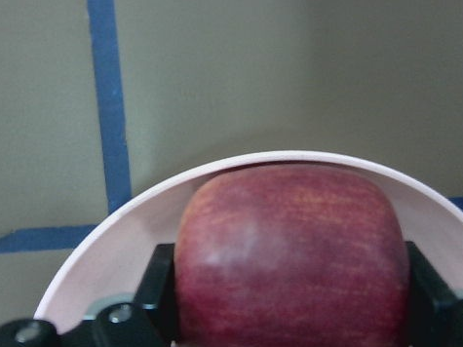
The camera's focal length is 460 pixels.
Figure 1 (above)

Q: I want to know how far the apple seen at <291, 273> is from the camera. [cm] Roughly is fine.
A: Roughly 12 cm
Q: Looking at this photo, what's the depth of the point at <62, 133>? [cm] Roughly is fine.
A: Roughly 18 cm
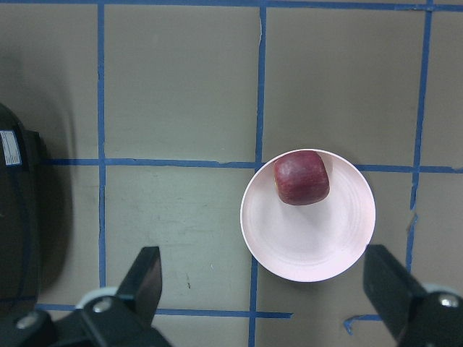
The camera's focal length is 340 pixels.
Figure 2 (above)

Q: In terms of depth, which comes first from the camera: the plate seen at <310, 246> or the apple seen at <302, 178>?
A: The apple
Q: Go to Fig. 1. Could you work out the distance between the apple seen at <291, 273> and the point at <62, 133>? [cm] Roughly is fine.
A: Roughly 11 cm
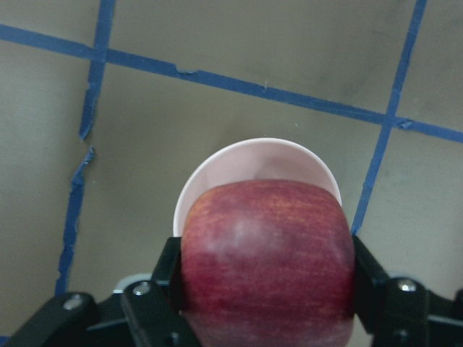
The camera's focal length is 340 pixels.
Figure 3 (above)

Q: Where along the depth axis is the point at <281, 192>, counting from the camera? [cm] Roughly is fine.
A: Roughly 14 cm
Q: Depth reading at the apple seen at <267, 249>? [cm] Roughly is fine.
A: Roughly 13 cm
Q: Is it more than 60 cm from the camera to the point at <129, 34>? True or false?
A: False
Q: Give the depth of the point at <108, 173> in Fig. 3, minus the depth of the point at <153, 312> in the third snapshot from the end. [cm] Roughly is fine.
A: 15 cm
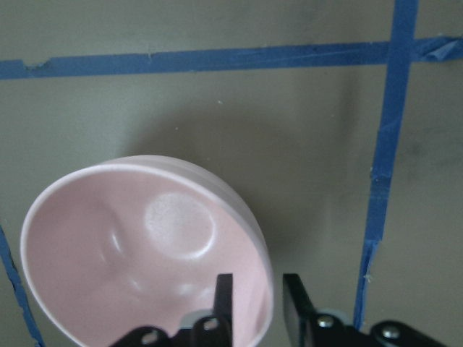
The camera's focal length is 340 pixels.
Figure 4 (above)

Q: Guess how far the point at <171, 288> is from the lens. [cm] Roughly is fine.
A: Roughly 21 cm
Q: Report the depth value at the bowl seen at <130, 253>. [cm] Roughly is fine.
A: Roughly 20 cm
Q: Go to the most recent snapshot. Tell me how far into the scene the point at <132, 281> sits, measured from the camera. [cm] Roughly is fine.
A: Roughly 20 cm
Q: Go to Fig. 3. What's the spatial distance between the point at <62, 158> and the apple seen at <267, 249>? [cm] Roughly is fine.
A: Roughly 19 cm
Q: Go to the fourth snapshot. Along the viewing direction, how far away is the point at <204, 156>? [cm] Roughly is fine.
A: Roughly 18 cm
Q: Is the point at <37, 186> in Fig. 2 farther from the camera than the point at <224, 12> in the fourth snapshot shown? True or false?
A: True
